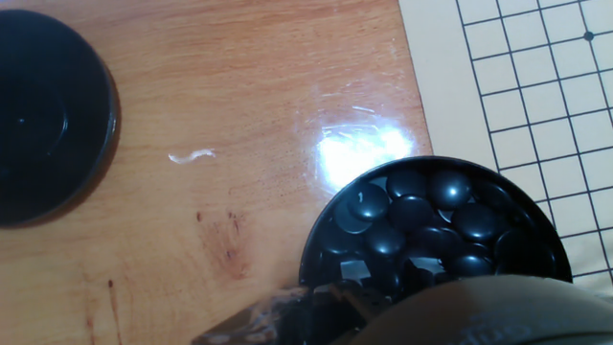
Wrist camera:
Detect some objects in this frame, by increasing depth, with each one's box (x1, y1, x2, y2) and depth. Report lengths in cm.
1. black round lid: [443, 252, 493, 277], 21.8 cm
2. black round lid: [452, 203, 500, 242], 22.0 cm
3. black round lid: [428, 171, 471, 211], 22.3 cm
4. black round lid: [388, 196, 434, 232], 22.3 cm
5. black round lid: [333, 198, 372, 234], 22.3 cm
6. black round bowl: [299, 156, 572, 299], 22.3 cm
7. black round lid: [365, 219, 406, 257], 22.3 cm
8. black round lid: [347, 183, 389, 221], 22.3 cm
9. black round lid: [386, 170, 427, 198], 22.5 cm
10. black round lid: [0, 10, 117, 226], 27.0 cm

